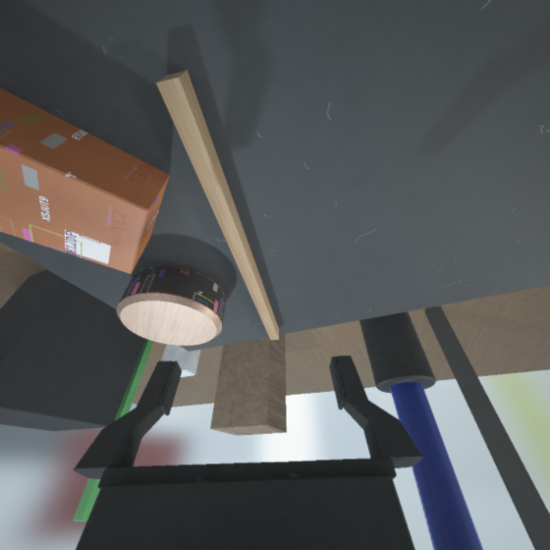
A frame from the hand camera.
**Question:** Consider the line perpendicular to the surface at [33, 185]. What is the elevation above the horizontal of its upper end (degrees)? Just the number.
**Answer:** 90

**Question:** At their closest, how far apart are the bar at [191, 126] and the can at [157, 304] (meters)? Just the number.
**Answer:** 0.03

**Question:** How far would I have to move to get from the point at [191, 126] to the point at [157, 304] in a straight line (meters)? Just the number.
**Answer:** 0.12

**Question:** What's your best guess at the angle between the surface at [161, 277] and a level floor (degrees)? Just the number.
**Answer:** 90

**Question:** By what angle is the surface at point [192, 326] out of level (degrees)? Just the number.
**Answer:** 0

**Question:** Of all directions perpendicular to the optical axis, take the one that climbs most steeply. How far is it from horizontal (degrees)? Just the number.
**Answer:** 50

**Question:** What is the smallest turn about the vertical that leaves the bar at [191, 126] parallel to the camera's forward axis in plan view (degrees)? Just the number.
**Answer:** 11

